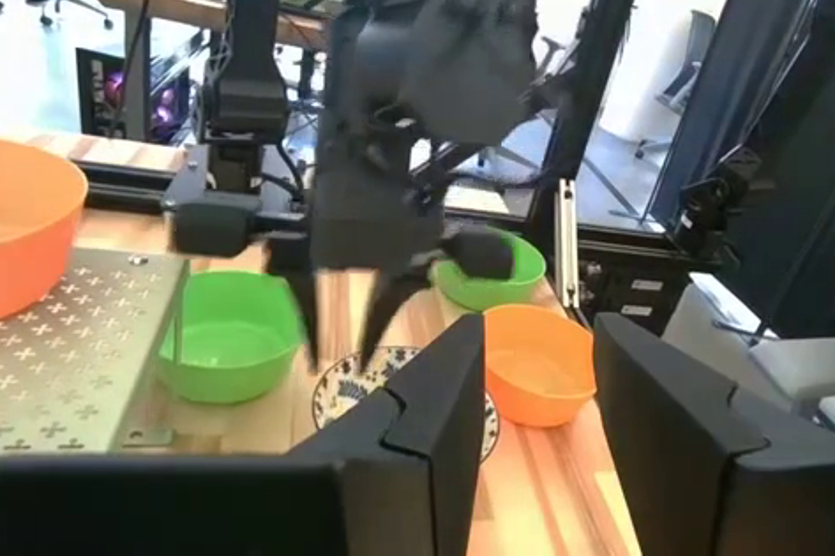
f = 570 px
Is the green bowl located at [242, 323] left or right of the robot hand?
left

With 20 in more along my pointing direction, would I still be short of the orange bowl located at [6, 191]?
No.

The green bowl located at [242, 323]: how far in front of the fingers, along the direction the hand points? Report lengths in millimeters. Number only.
325

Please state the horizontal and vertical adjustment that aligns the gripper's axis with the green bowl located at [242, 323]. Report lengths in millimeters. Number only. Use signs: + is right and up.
-218, -168

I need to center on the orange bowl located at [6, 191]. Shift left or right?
left

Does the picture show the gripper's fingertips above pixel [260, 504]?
Yes.

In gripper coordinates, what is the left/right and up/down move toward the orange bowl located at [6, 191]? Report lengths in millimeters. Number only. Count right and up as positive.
-268, -21

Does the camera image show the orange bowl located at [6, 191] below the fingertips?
No.

